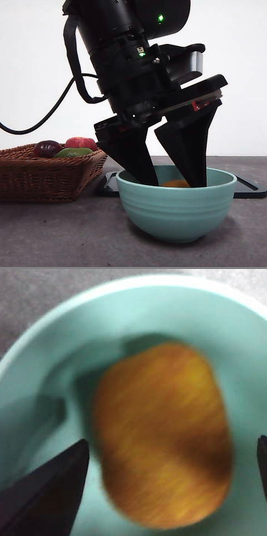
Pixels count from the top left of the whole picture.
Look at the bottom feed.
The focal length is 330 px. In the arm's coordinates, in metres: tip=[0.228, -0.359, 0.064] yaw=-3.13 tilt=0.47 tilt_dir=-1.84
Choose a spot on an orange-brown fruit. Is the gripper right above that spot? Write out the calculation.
Orange-brown fruit: pixel (161, 433)
Spot straight below the gripper: (177, 447)
Gap right in the image ≈ -0.007 m
Gap up in the image ≈ 0.006 m
Image right, in the arm's axes = (cos(yaw), sin(yaw)) = (cos(-3.13), sin(-3.13)) = (-1.000, -0.012)
Image up, in the arm's axes = (-sin(yaw), cos(yaw)) = (0.012, -1.000)
Move = gap right * image right + gap up * image up = -0.007 * (-1.000, -0.012) + 0.006 * (0.012, -1.000) = (0.007, -0.006) m
Goal = tip + move = (0.228, -0.359) + (0.007, -0.006) = (0.235, -0.365) m
Length of the move = sqrt(0.007^2 + (-0.006)^2) = 0.009 m
Lined up (within 0.02 m)? 0.009 < 0.02, so yes
